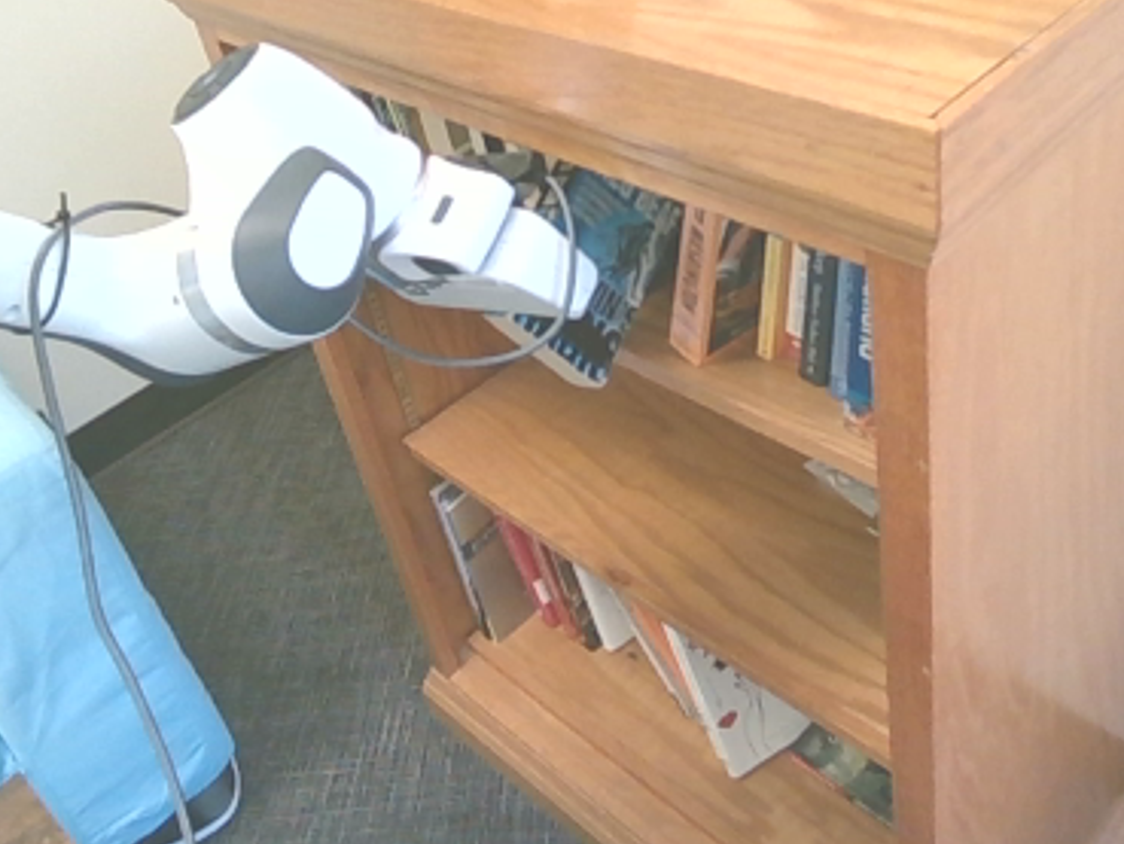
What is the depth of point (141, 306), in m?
0.693
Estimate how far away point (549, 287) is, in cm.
74.9
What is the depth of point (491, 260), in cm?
74.1
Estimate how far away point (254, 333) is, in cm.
66.0
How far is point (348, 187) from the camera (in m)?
0.689
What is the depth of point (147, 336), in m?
0.697
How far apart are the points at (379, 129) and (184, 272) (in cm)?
14.7
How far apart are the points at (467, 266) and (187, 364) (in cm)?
17.2
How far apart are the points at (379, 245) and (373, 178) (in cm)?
4.5
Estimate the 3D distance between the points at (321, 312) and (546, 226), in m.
0.155
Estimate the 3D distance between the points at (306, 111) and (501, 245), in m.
0.141
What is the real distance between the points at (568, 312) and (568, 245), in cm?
4.2
